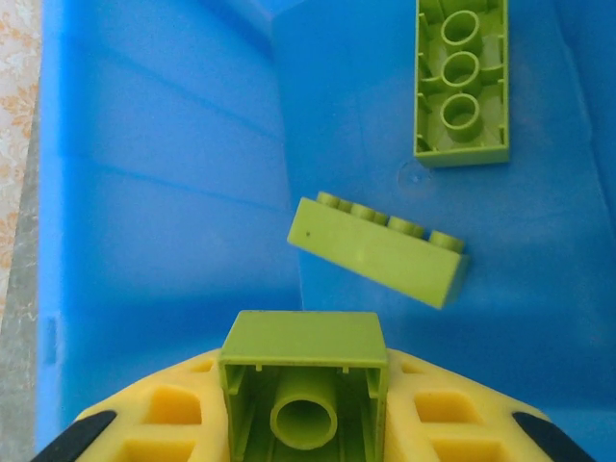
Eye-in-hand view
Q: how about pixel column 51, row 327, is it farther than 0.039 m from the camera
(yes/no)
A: Yes.
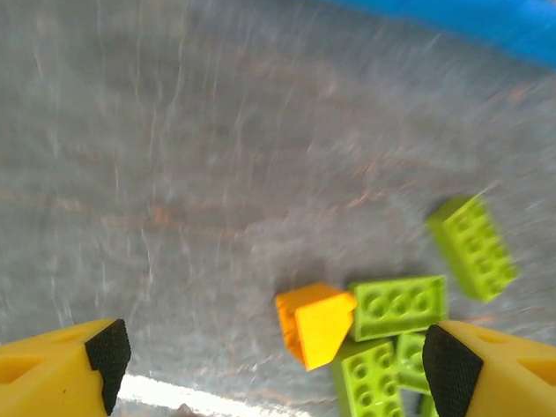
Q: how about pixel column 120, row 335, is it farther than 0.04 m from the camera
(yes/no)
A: Yes.
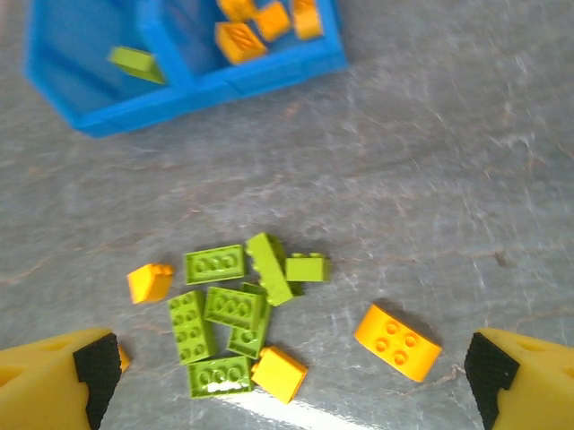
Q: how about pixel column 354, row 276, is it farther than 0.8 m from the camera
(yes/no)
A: No.
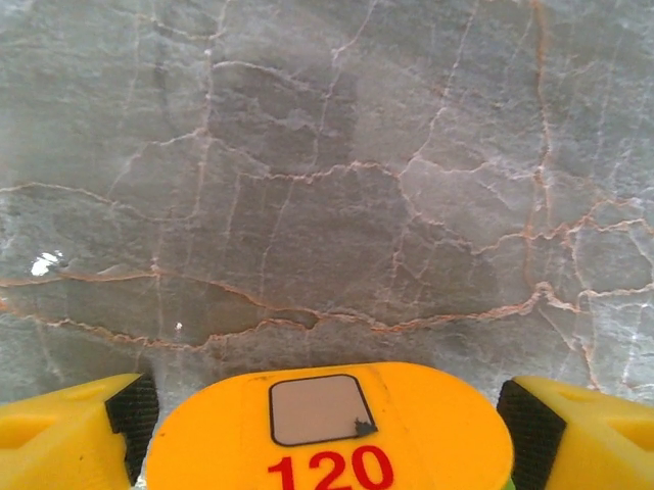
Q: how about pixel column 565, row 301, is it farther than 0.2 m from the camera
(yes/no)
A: No.
